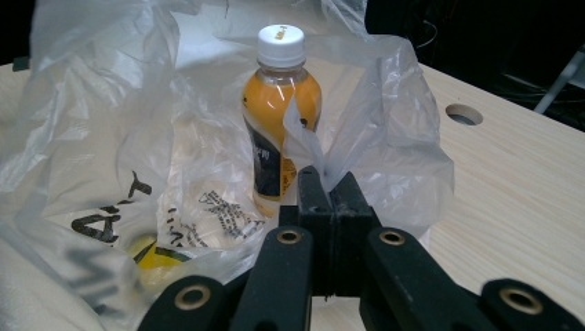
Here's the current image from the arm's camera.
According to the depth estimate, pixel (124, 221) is twenty-seven centimetres from the camera.
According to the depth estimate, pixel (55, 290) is twenty-three centimetres from the camera.
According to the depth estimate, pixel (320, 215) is eight centimetres from the camera.
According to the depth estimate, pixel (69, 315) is twenty-two centimetres from the camera.
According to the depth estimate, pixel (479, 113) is forty-two centimetres from the camera.
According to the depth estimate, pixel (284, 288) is five centimetres from the camera.
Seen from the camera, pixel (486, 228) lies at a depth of twenty-nine centimetres.
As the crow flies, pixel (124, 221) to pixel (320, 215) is twenty-five centimetres.
